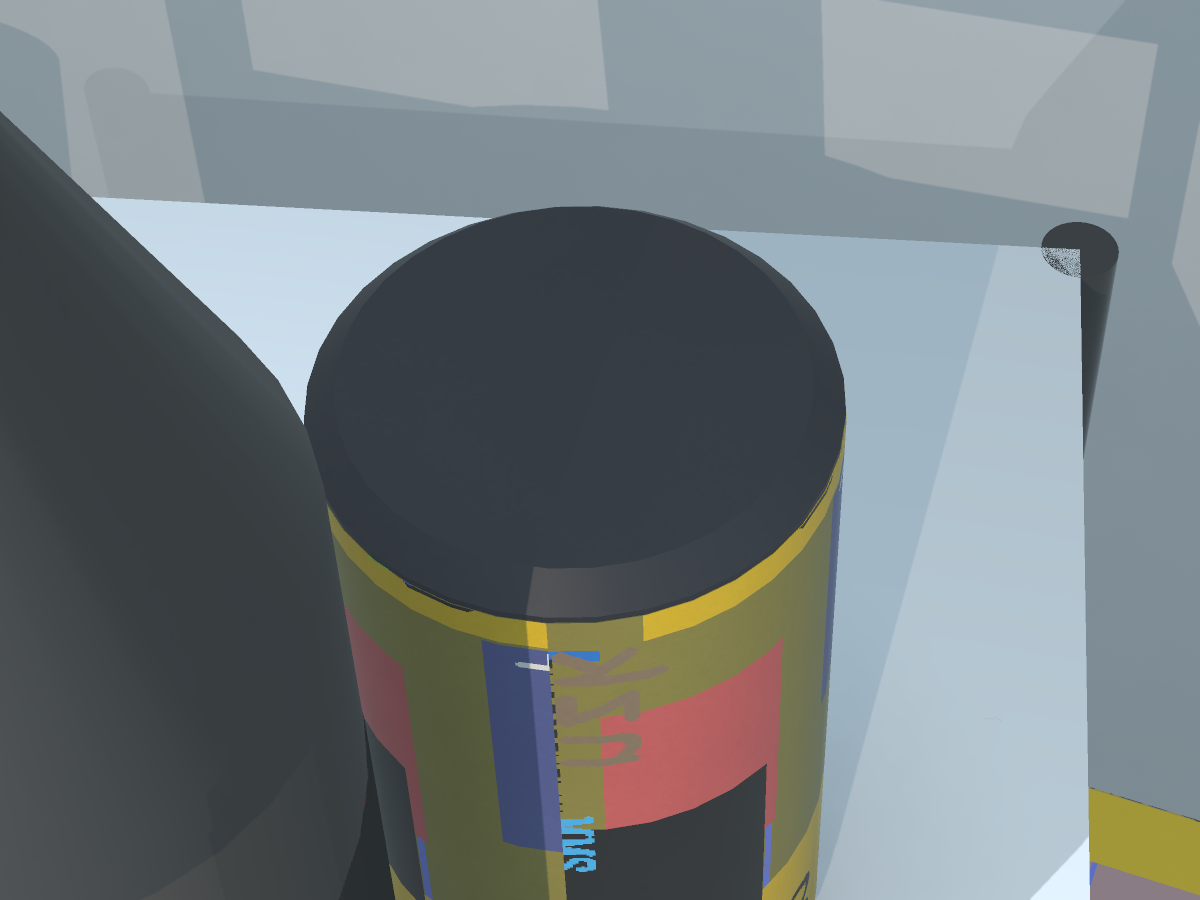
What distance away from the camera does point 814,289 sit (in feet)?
1.640

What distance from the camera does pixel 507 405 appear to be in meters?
0.323

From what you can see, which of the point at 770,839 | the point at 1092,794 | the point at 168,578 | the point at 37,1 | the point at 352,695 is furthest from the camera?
the point at 37,1

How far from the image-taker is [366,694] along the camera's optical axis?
34.7cm

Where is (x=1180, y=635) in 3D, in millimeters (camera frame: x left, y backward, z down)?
(-239, -1112, 76)

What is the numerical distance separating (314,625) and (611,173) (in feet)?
2.685

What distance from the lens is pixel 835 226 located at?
100.9 cm

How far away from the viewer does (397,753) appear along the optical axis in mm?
349

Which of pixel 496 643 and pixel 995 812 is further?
pixel 995 812

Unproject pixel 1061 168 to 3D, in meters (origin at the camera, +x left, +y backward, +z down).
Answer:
(-0.161, -0.944, -0.098)

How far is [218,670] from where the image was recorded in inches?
8.40

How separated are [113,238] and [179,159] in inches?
36.66

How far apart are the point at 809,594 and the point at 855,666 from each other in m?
0.117

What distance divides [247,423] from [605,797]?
0.127m

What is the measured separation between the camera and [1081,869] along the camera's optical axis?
42.0cm

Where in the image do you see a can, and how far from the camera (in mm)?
[587, 558], 308 mm

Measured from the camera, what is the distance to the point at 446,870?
1.189 ft

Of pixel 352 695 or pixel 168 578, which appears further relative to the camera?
pixel 352 695
